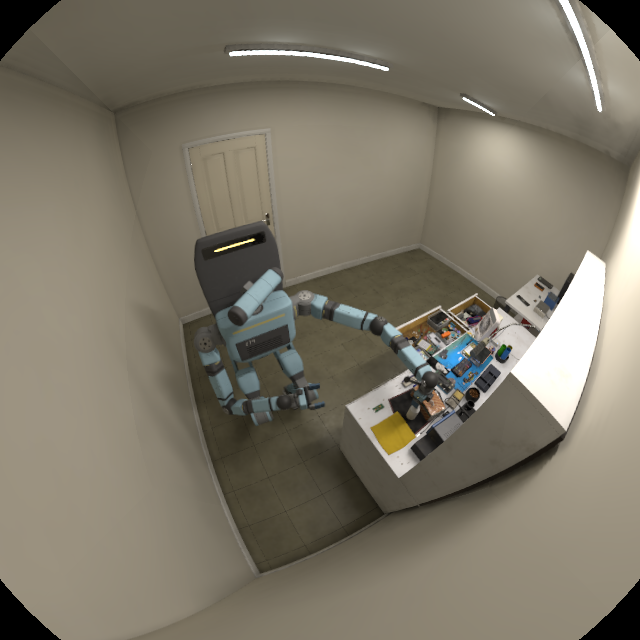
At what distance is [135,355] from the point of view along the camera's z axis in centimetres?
115.0

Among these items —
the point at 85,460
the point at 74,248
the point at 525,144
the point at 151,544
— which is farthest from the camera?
the point at 525,144

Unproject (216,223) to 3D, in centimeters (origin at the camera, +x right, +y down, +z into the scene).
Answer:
(-111.4, -103.8, 237.6)

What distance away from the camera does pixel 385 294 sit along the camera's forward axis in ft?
10.505

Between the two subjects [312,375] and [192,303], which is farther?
[192,303]

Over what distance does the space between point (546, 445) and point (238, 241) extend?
50.91 inches

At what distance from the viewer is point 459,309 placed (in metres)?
1.942

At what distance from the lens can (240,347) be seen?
1206mm

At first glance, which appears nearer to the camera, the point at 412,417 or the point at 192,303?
the point at 412,417

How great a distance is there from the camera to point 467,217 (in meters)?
3.082

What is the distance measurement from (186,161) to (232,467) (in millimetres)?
2741

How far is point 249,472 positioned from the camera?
5.307 ft

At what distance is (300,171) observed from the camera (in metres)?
2.444

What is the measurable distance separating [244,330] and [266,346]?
0.601 feet

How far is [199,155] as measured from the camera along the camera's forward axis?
71.94 inches

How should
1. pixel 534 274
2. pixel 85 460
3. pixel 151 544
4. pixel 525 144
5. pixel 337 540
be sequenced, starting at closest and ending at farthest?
pixel 85 460 → pixel 151 544 → pixel 337 540 → pixel 525 144 → pixel 534 274

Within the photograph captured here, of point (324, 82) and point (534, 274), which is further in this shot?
point (534, 274)

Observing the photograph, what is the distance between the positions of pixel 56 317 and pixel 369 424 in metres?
1.440

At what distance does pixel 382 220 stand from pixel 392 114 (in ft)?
5.297

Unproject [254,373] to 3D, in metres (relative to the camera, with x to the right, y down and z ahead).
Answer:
(-0.424, 0.346, 1.543)

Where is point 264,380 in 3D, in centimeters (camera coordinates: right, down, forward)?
(-52.6, 57.3, 226.6)

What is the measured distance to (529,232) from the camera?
7.432 feet

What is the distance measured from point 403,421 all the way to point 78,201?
203.5cm
